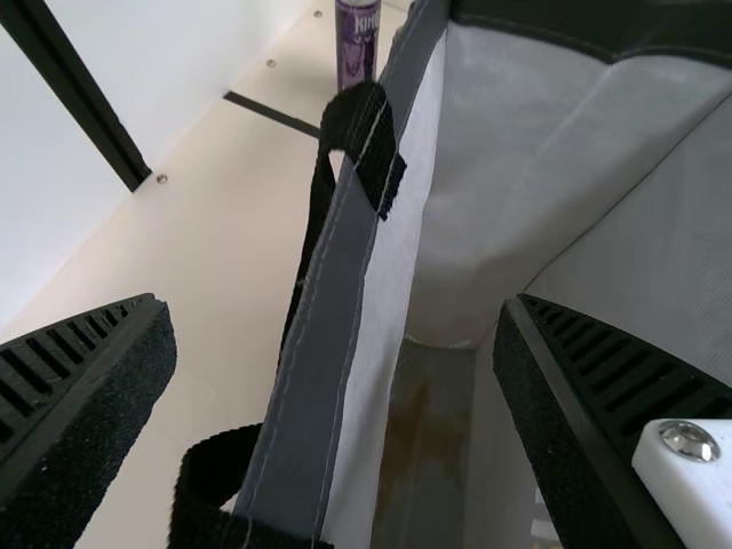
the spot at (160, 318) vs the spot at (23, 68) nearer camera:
The spot at (160, 318).
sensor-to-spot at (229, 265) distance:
21.2 inches.
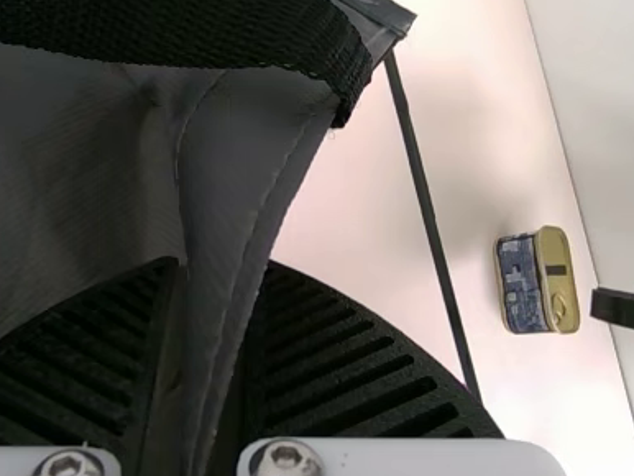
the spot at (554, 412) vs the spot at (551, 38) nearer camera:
The spot at (554, 412).
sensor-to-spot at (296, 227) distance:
17.7 inches.
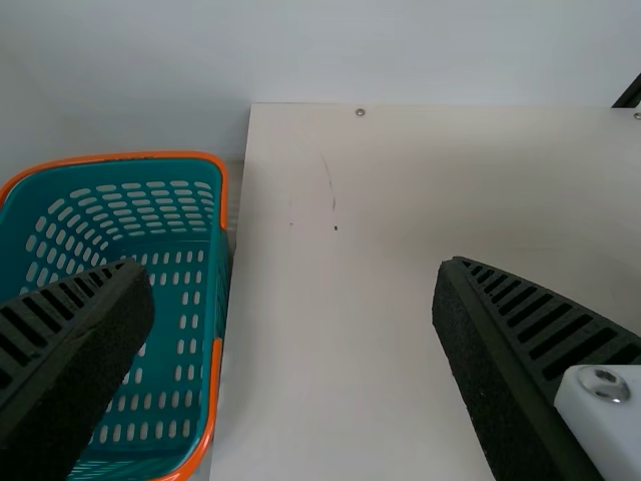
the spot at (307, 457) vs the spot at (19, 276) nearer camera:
The spot at (307, 457).
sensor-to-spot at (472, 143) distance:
22.7 inches.
